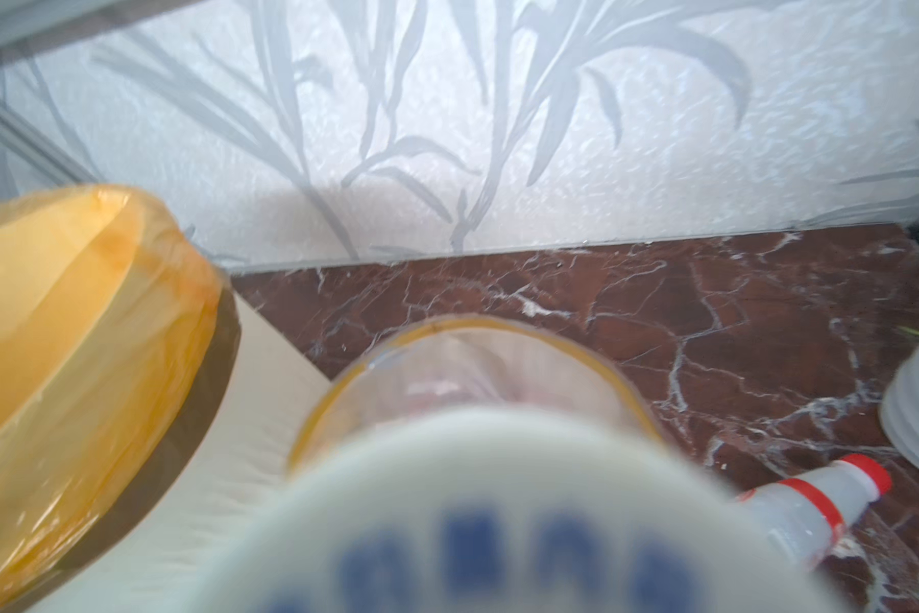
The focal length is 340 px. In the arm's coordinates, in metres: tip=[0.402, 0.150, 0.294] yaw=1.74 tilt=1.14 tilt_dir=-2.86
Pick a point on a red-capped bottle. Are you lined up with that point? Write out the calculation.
Red-capped bottle: pixel (812, 503)
Going straight down, the gripper lands at: (556, 569)
Gap right in the picture ≈ 0.198 m
Gap up in the picture ≈ 0.035 m
Picture right, in the arm's axes = (cos(yaw), sin(yaw)) = (cos(1.74), sin(1.74)) = (-0.168, 0.986)
Picture up, in the arm's axes = (-sin(yaw), cos(yaw)) = (-0.986, -0.168)
Move = gap right × picture right + gap up × picture up = 0.198 × (-0.168, 0.986) + 0.035 × (-0.986, -0.168) = (-0.068, 0.189) m
New position = tip + move = (0.402, 0.150) + (-0.068, 0.189) = (0.334, 0.339) m
Distance to move = √((-0.068)² + 0.189²) = 0.201 m
Lined up (within 0.02 m)? 0.201 ≥ 0.02, so no
